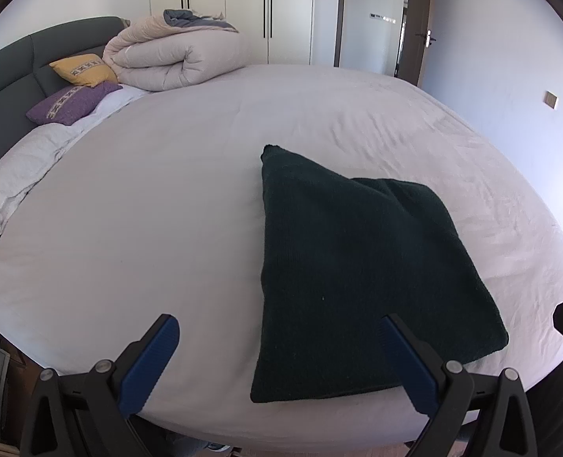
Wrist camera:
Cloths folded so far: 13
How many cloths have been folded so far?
13 cloths
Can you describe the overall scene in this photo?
A bedroom is seen from above a bed with a pale sheet, with a dark green cloth spread out in the middle. Small cushions and a bundled comforter lie near the grey headboard, and there are light cabinets and a dark door in the background. Two black gripper fingers with blue pads reach in from the bottom of the view.
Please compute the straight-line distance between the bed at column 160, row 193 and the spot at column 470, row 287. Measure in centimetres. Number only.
50.1
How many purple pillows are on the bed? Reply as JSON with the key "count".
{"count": 1}
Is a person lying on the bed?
No, nobody is.
